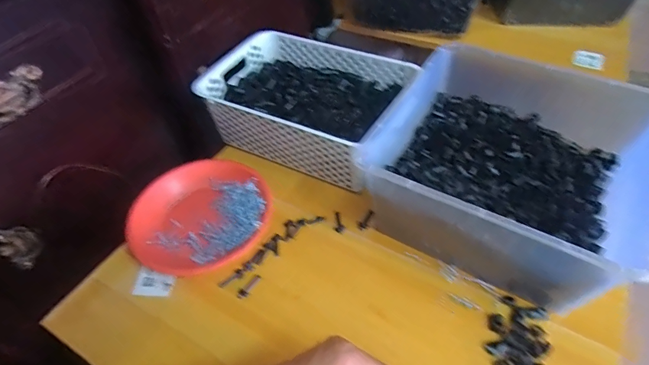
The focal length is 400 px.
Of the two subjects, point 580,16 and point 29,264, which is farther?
point 580,16

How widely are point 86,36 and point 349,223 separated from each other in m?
0.408

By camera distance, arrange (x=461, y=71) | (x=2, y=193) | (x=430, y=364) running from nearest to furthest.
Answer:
(x=430, y=364) < (x=2, y=193) < (x=461, y=71)

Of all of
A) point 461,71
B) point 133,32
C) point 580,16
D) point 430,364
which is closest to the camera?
point 430,364

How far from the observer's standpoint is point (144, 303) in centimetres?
49.8

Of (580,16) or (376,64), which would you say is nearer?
(376,64)

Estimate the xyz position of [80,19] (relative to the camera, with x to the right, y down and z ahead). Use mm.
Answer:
(-293, -195, 475)

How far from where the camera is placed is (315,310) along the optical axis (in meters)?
0.477

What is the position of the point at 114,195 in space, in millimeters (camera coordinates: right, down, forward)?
(-323, 20, 610)

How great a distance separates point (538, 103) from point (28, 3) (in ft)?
2.173

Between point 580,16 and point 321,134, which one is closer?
point 321,134

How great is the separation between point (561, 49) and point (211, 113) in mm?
719

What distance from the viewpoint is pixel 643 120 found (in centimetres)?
52.0

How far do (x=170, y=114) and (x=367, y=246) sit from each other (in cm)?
50.2

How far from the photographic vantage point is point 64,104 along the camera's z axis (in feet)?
1.676

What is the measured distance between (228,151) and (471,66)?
0.406 metres

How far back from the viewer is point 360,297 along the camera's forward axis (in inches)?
19.04

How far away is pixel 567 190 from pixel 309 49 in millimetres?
458

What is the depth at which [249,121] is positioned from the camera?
22.99 inches

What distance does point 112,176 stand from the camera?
0.599 metres

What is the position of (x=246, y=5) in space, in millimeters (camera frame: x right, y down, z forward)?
(-143, -327, 731)

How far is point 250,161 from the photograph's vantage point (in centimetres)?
64.5

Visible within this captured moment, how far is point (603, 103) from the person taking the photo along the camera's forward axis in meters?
0.545
